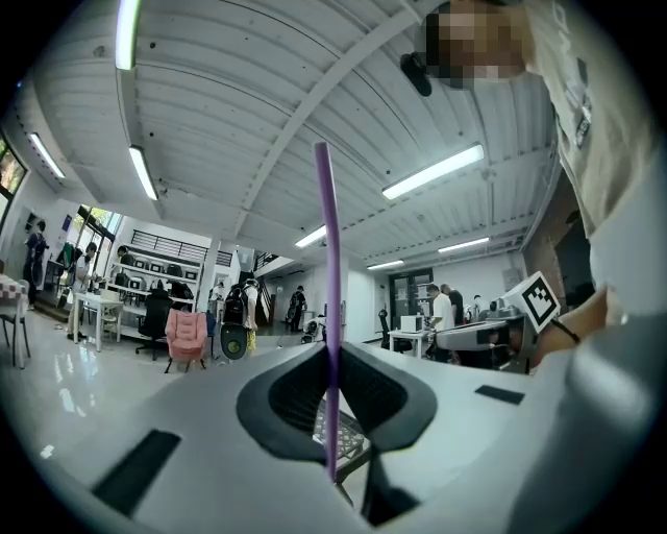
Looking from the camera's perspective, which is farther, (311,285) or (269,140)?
(311,285)

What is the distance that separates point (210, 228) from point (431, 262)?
6654mm

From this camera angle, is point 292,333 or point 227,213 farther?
point 292,333

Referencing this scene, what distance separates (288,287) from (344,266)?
9.630ft

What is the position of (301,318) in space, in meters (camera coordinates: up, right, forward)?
(-1.873, -1.141, 5.432)

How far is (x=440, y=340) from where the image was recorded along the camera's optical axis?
0.585 ft

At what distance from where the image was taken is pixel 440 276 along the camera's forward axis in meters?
4.78

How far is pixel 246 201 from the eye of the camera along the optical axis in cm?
227.3

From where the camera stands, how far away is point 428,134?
1250 millimetres

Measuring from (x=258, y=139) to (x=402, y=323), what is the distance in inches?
128.94

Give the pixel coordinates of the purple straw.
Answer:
(332, 262)

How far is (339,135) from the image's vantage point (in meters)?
1.41

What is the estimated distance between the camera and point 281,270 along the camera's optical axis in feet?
20.59

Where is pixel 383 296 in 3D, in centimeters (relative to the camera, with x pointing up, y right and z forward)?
(-113.7, 186.1, 571.1)

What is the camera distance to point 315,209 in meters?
2.77

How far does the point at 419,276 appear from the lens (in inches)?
204.74

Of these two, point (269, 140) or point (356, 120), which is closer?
point (356, 120)

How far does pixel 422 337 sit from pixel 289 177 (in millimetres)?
3078
